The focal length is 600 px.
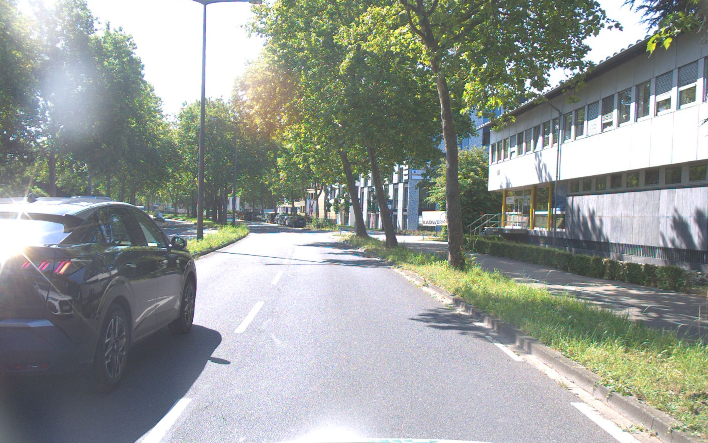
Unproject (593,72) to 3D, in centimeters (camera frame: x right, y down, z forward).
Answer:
(526, -312, 1342)

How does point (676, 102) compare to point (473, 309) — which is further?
point (676, 102)

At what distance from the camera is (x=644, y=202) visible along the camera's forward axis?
2509 cm

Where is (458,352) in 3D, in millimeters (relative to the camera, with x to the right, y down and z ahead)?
(1197, 1561, 7243)

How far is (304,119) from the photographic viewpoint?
30.3m

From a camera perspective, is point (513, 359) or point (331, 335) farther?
point (331, 335)

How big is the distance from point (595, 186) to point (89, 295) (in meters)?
28.9

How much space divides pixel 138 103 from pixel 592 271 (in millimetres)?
42889

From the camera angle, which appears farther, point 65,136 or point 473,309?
point 65,136

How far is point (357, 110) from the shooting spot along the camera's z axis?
1138 inches

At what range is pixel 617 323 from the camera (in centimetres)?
794

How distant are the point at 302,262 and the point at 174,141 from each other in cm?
5660

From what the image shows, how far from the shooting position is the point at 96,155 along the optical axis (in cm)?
5428

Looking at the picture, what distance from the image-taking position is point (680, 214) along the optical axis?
22.7 m

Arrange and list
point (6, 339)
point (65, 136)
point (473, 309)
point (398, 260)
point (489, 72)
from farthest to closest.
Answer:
point (65, 136), point (398, 260), point (489, 72), point (473, 309), point (6, 339)

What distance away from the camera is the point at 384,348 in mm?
7407

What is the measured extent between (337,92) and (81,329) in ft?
90.3

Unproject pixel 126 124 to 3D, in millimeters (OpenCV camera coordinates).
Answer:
(-18170, -6908, 46339)

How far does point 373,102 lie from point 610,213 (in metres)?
12.3

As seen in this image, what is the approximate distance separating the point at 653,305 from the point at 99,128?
1800 inches

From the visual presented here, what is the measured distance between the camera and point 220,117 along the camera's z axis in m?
67.1

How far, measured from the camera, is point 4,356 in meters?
3.81

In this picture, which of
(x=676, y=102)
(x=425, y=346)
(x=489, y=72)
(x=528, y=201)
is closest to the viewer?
(x=425, y=346)
